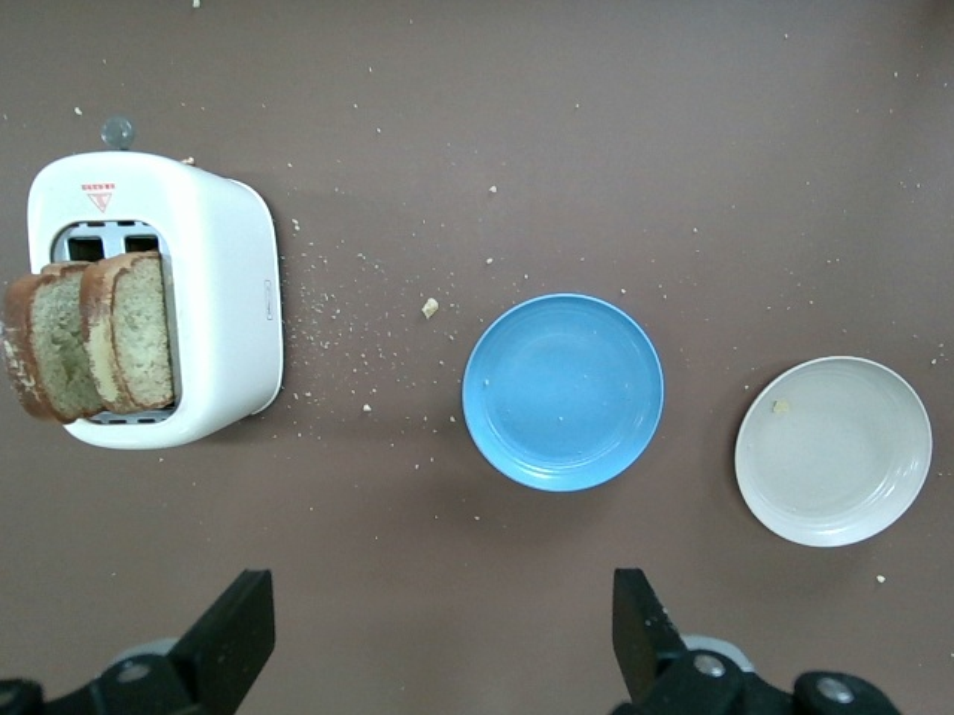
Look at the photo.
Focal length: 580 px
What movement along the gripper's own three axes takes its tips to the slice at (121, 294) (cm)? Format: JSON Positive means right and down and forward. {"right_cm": -22.4, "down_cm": -8.9, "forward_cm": 21.6}
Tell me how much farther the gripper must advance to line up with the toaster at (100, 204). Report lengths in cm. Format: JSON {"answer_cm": 26.0}
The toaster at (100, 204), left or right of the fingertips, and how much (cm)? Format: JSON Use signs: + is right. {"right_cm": -26.4}
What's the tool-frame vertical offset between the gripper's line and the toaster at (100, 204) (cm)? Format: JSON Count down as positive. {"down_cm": -15.4}
